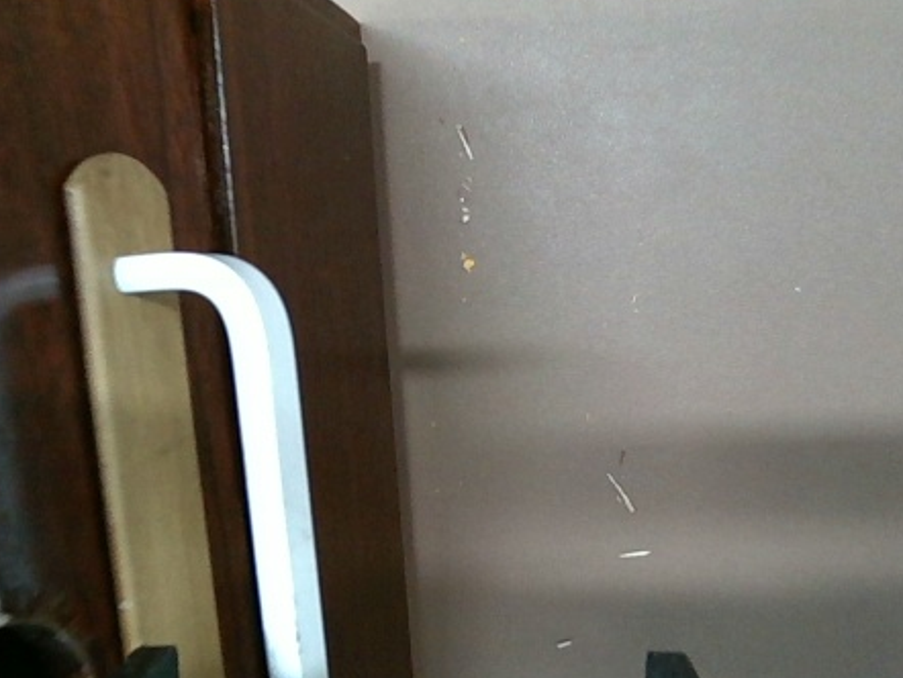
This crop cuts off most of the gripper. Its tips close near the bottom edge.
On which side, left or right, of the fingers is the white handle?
Left
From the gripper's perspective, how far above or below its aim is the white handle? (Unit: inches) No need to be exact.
3 in up
